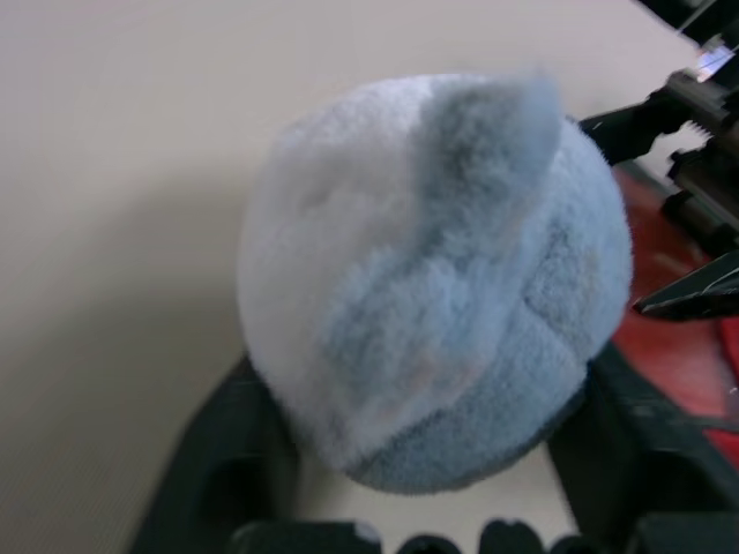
what depth is point [273, 353] at -> 6.6 cm
How far does the camera sit from point [700, 208]? -> 18.0 cm
camera to point [613, 307] distance pls -> 7.0 cm
Do you think point [688, 90] or point [566, 405] is closer to the camera? -> point [566, 405]
distance from camera to point [303, 344]? -> 6.2 cm
What's the spatial distance between point [700, 208] and point [688, 90]? -> 4.6 cm
Estimate how far from the lens point [319, 412] is. -> 6.3 cm
